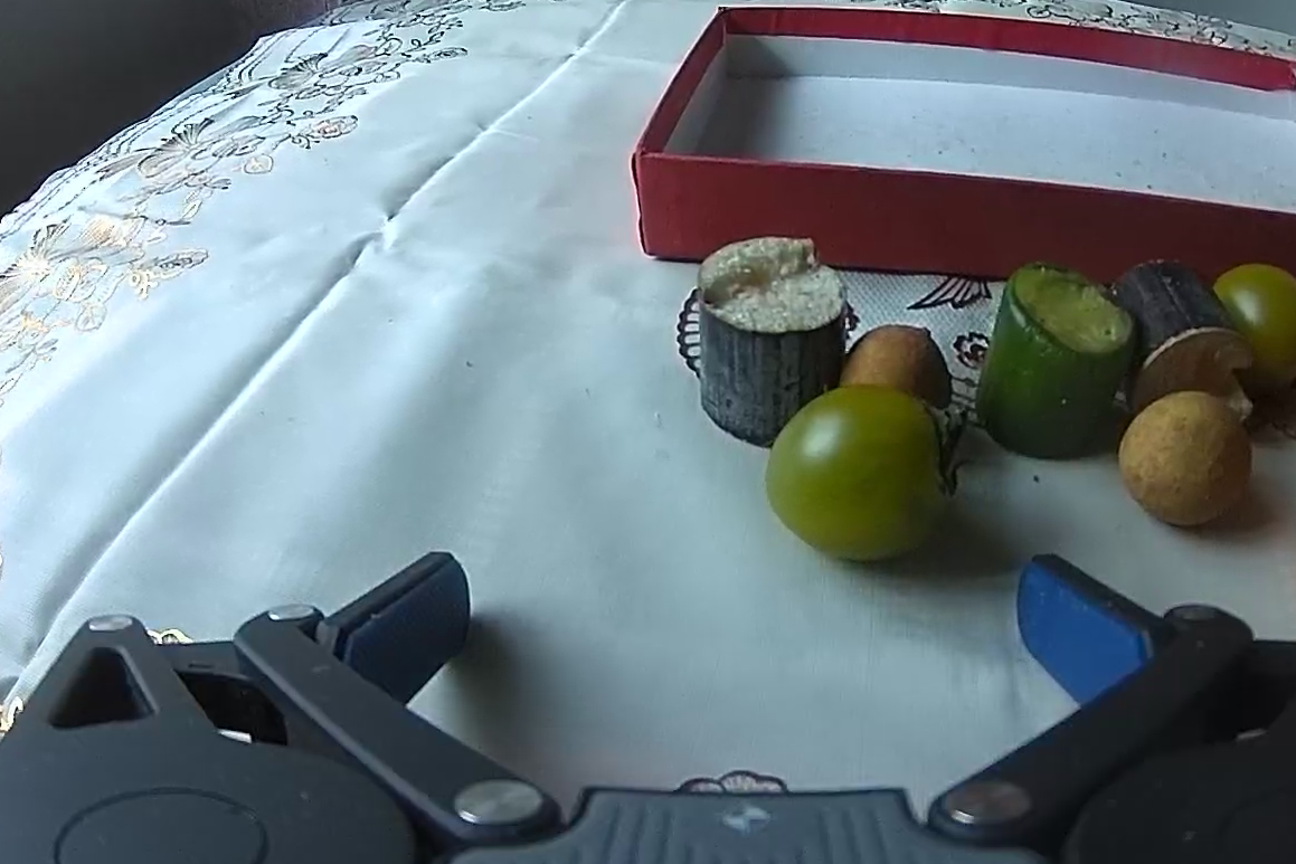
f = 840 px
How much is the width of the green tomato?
33 mm
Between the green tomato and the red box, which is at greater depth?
the red box
